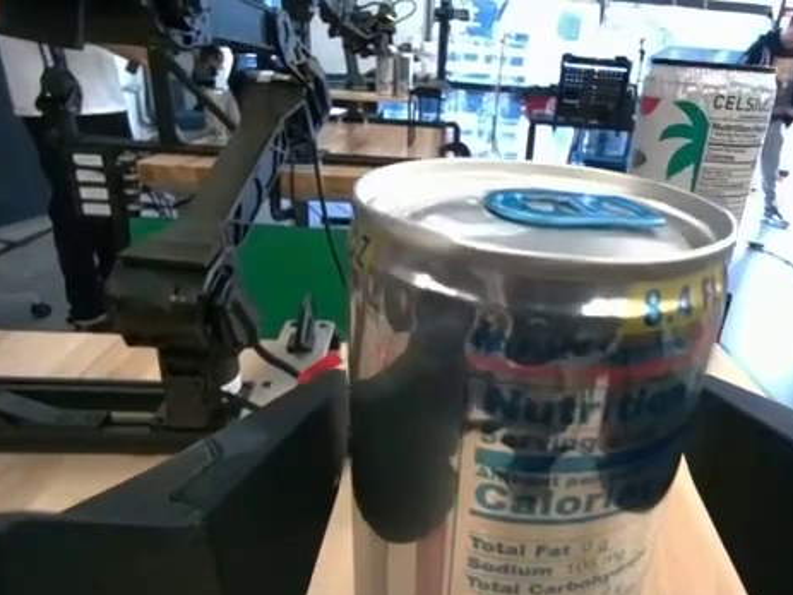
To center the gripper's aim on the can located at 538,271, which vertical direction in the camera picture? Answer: up
